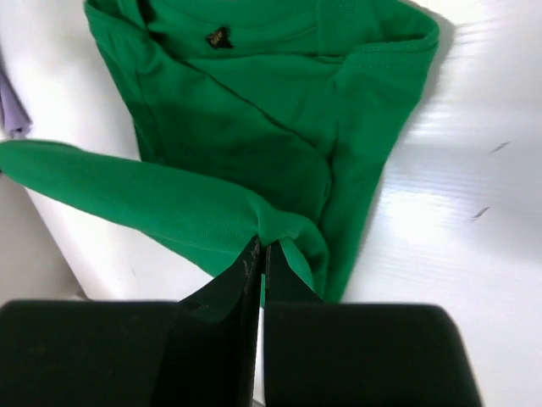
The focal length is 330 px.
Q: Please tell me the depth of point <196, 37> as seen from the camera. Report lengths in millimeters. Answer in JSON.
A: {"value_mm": 219}
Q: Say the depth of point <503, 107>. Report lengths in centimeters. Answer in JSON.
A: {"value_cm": 14.5}
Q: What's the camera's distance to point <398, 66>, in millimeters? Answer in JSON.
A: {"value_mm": 153}
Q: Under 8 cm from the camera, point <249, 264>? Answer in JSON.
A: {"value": false}
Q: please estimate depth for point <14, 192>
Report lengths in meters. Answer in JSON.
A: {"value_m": 0.661}
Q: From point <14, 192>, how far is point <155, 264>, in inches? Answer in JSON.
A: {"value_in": 17.4}
